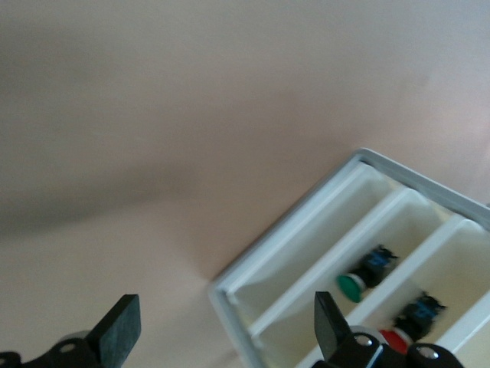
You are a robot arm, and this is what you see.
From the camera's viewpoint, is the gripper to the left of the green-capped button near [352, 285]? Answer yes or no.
Yes.
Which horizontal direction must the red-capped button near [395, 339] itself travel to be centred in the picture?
left
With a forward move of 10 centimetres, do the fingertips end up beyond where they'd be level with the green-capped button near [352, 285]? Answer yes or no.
No.
